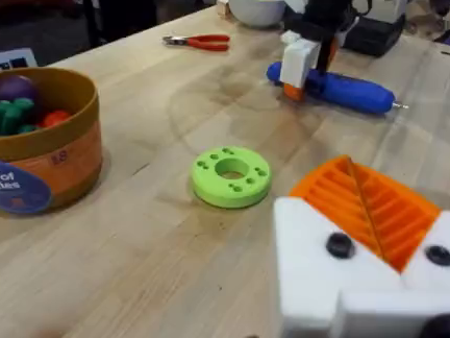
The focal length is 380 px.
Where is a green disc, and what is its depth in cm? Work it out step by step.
Pixel: (230, 175)
Opposite edges: (192, 177), (270, 177)
Size in the image = 270 - 192 = 78 px
Real size ≈ 8.4 cm
Distance from the camera = focal length · real size / size in the image = 380 · 8.4 / 78 = 40.9 cm
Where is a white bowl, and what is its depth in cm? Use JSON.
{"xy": [257, 13], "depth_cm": 82.5}
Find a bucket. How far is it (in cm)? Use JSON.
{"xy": [31, 170], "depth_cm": 33.5}
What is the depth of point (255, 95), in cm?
60.8
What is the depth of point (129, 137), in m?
0.49
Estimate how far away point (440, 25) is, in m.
1.04
